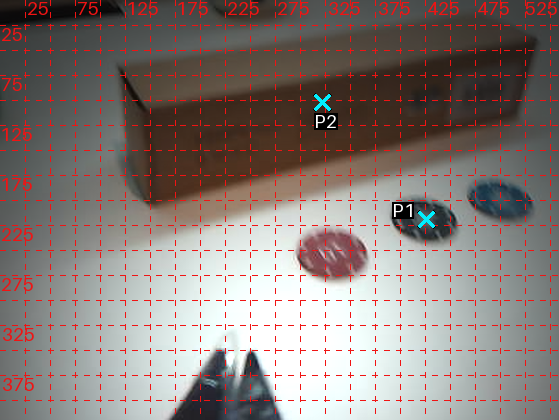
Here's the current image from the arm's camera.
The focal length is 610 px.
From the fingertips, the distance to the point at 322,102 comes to 298 mm.
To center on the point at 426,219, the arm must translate right.
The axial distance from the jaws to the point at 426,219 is 230 mm.
